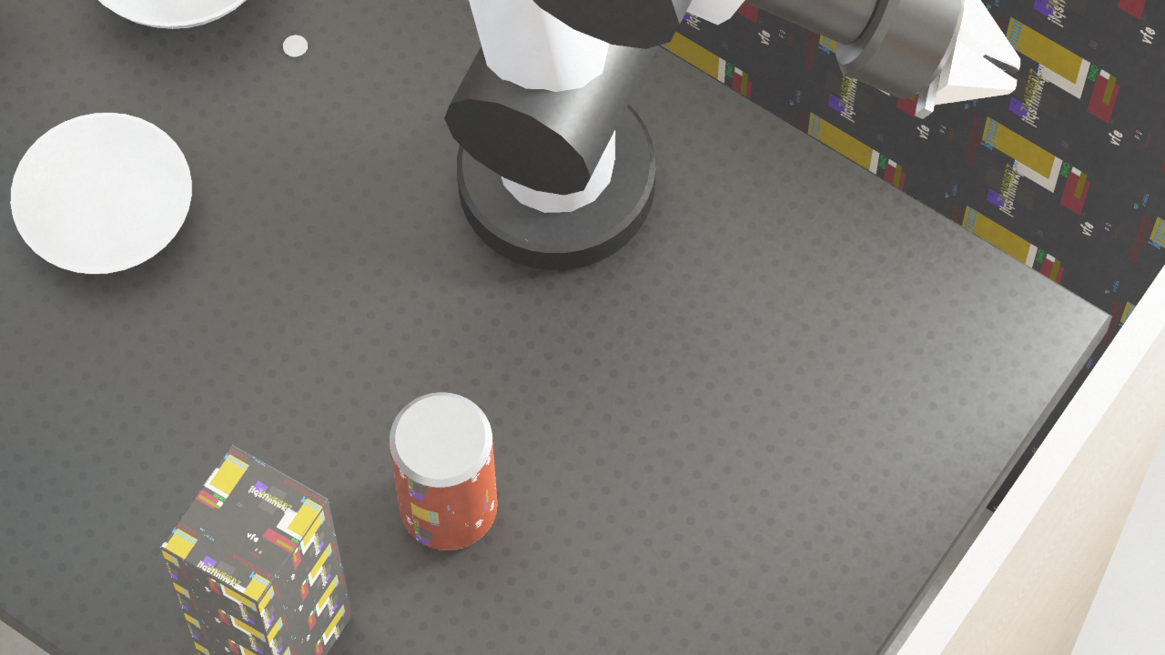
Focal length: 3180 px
Guess how far the can at [444, 470] is from the lens. Roughly is fine.
203 cm.
Depth comparison between the box at [258, 564] and the point at [689, 304]: which is farther?
The point at [689, 304].
Range to the coin at [295, 46]? Roughly is fine.
229 cm.
What distance separates the point at [89, 116] from the camera? Roughly is fine.
224 cm.
